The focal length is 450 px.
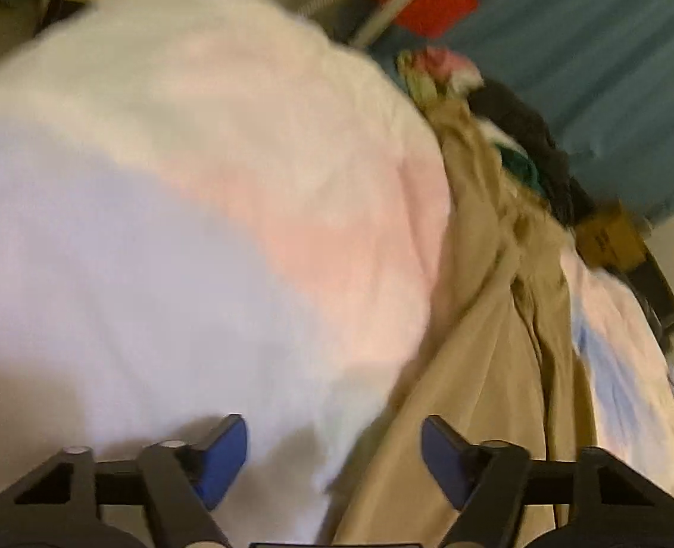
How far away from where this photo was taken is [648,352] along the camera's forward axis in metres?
0.741

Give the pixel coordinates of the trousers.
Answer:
[500, 320]

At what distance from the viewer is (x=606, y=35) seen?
1329 mm

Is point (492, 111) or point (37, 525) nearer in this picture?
point (37, 525)

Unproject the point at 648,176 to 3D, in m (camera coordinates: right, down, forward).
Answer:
(1.508, -0.511, 1.734)

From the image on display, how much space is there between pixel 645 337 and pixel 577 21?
4.166 feet

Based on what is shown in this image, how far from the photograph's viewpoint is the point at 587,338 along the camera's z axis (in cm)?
57.4

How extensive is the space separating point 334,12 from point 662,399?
123.2 centimetres

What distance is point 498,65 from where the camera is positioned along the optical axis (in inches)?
59.03

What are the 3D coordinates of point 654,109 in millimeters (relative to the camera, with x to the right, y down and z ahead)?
(1401, -769, 1504)

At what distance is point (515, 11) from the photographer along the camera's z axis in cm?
133.8

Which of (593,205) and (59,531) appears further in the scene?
(593,205)

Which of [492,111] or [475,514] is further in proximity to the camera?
[492,111]

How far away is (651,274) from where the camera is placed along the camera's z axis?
1539 mm

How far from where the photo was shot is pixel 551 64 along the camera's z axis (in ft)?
4.789

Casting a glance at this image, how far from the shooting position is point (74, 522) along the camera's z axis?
57 millimetres

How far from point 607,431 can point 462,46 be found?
1.459 metres

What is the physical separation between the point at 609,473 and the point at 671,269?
7.113ft
